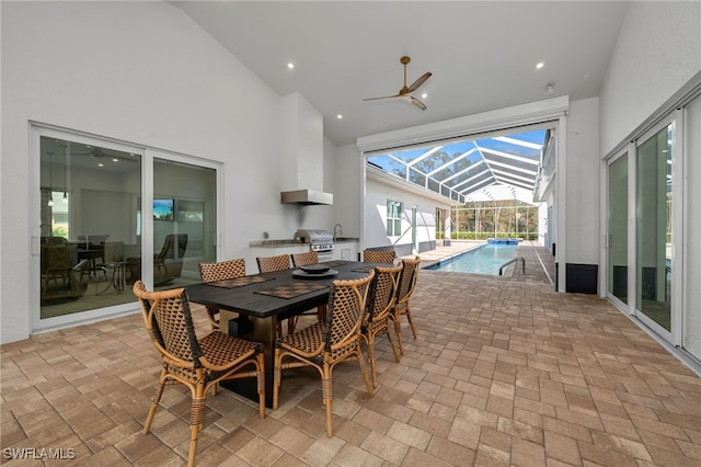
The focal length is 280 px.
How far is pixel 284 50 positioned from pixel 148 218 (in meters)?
3.44

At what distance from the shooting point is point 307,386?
2.07 m

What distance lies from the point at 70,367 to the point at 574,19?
6684 millimetres

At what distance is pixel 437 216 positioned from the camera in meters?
17.3

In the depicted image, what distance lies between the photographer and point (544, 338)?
2965 mm

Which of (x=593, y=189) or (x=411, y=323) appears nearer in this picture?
(x=411, y=323)

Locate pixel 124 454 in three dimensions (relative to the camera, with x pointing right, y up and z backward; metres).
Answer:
(-1.16, -1.13, -1.44)

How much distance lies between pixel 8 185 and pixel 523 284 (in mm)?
7506

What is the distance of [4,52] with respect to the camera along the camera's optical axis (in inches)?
107

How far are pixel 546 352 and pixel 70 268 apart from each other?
17.1ft

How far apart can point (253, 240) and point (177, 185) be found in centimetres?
157

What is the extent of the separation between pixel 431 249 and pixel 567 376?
41.5 ft

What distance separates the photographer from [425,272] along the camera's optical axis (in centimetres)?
717

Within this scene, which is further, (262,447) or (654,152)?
(654,152)

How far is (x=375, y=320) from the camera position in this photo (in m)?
2.27

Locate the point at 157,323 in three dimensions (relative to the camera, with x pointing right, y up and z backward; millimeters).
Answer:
(-1044, -488, -1514)

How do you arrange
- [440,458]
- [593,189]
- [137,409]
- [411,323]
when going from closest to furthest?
[440,458] → [137,409] → [411,323] → [593,189]

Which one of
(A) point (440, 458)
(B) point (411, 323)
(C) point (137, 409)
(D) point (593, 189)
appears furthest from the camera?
(D) point (593, 189)

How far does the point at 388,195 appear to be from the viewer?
1032 centimetres

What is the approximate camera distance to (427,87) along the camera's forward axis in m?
5.04

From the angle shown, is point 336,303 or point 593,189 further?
point 593,189

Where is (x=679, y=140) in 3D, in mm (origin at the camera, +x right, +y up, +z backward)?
(3070, 863, -2615)

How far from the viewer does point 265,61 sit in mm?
5035
